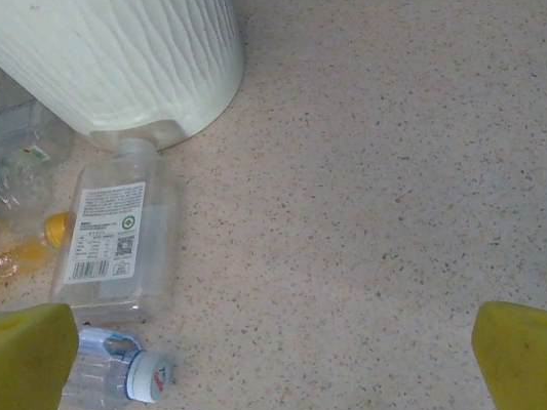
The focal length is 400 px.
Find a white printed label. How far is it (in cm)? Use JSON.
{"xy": [117, 242], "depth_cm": 32.2}
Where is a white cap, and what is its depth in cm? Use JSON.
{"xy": [149, 377], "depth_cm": 27.5}
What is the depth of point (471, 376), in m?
0.28
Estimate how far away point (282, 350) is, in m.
0.31
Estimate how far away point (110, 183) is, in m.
0.35
